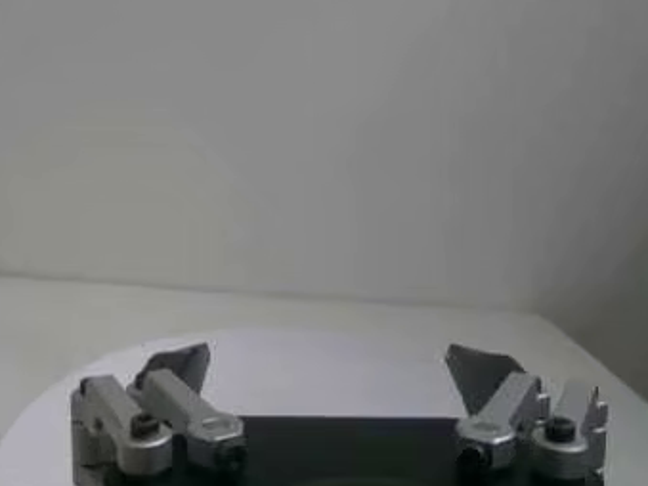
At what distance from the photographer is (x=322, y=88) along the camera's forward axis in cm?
60.3

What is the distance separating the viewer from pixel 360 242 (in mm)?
644

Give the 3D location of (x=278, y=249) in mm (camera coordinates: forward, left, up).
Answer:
(641, 48, -6)

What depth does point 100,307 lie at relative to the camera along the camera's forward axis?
580 millimetres

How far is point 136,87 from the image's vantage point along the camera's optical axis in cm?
59.5

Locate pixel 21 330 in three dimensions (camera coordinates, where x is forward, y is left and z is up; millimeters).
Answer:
(512, 250, -72)

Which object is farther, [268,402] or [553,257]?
[553,257]

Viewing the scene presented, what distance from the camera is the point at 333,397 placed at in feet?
1.462

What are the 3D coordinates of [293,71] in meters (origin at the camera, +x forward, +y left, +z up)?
(0.598, 0.030, 0.166)

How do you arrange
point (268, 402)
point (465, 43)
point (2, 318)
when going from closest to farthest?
point (268, 402) → point (2, 318) → point (465, 43)

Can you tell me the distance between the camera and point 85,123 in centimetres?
60.0

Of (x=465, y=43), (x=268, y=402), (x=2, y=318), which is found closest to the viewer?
(x=268, y=402)

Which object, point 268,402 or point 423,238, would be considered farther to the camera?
point 423,238

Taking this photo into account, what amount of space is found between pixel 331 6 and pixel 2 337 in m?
0.410

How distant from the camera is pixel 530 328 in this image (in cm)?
63.6

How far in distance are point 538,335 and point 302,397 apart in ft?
0.936

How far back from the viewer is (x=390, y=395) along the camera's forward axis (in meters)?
0.449

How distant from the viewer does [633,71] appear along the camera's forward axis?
0.615 meters

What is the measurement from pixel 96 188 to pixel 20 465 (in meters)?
0.359

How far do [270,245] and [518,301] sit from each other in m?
0.268

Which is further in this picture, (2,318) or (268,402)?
(2,318)

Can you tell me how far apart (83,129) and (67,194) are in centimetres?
6.7

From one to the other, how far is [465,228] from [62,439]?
0.438m
